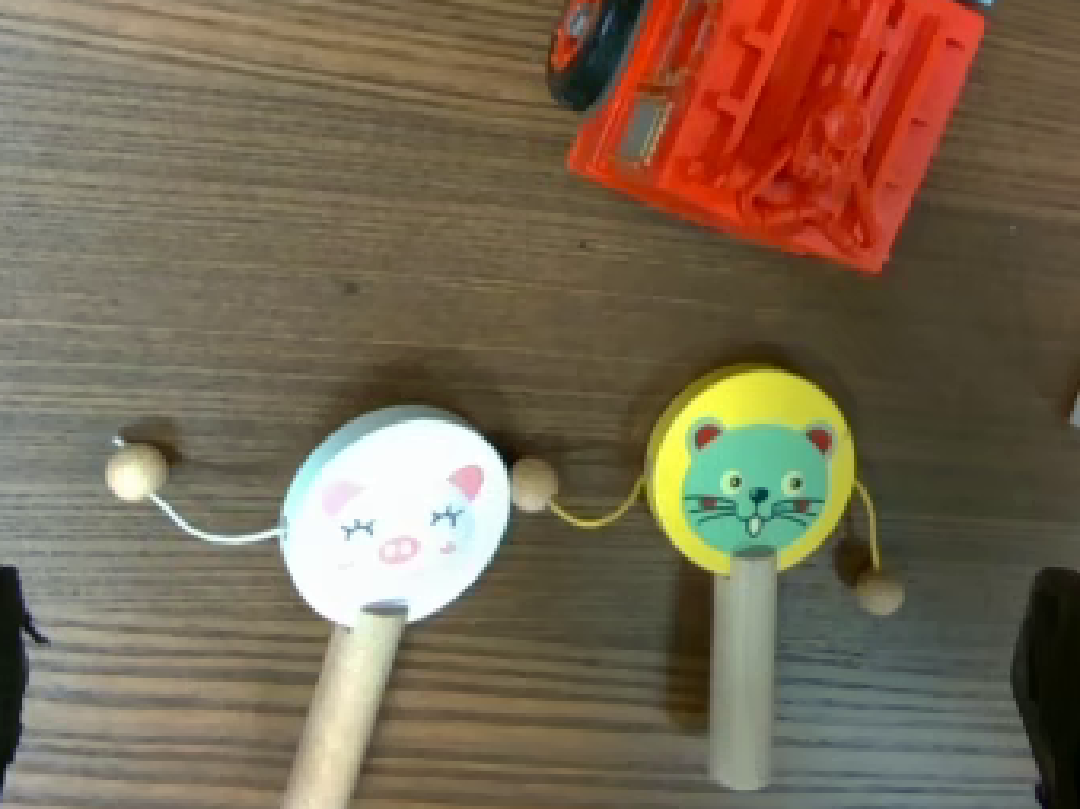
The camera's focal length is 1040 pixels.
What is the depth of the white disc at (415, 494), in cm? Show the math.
Real span ≈ 4.8 cm
Opposite edges: (309, 601), (475, 435)
Apparent span = sqrt((475 - 309)^2 + (601 - 435)^2) = 235 px
Depth = focal length * real span / apparent span = 1040 * 4.8 / 235 = 21.2 cm
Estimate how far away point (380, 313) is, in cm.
22.3
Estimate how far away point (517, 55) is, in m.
0.22
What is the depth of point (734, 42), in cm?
15.9
